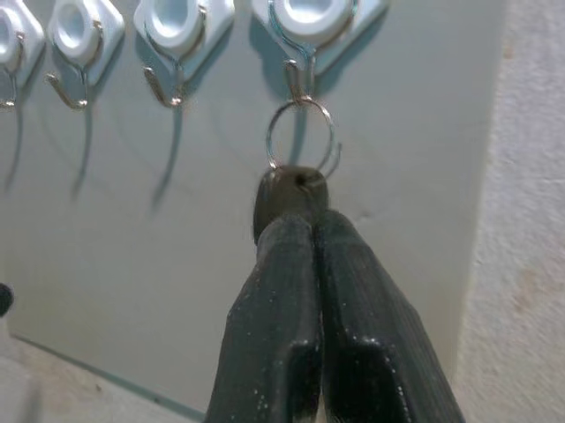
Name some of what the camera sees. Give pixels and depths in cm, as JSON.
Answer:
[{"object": "key", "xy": [284, 196], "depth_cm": 12.6}]

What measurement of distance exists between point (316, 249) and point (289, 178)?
0.06 metres

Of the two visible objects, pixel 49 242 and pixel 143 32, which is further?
pixel 49 242

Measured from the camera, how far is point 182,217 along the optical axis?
0.17m

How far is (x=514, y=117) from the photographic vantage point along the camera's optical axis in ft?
0.35

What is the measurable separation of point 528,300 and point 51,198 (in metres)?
0.24

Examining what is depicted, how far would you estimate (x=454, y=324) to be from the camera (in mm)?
125

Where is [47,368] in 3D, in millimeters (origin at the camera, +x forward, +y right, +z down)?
(243, -163, 112)

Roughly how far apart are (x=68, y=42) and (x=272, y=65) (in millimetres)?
113

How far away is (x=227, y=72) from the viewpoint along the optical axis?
5.68 inches

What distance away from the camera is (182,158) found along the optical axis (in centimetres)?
16.2

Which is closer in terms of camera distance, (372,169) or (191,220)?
(372,169)

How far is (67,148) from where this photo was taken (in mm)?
193

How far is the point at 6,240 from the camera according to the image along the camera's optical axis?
235 mm

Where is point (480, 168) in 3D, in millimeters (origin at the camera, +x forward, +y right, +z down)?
(114, 63, -12)

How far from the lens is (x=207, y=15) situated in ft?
0.47

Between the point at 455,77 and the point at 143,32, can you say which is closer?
the point at 455,77

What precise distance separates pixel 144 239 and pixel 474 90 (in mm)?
158
